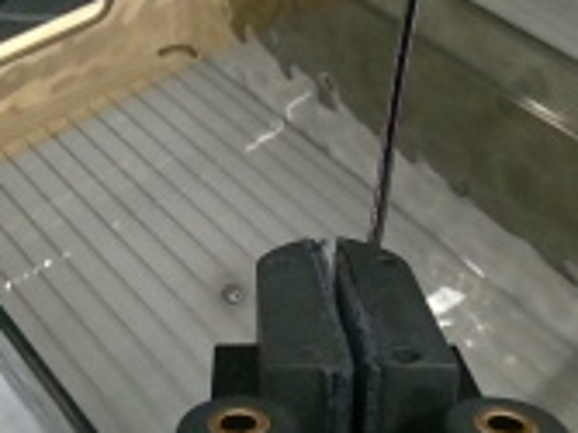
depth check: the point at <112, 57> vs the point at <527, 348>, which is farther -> The point at <112, 57>.
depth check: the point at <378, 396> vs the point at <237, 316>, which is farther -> The point at <237, 316>.
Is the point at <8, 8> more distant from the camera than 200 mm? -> Yep.
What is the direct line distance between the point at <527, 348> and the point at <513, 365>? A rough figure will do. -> 9 mm.
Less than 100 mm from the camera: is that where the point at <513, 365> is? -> Nope.
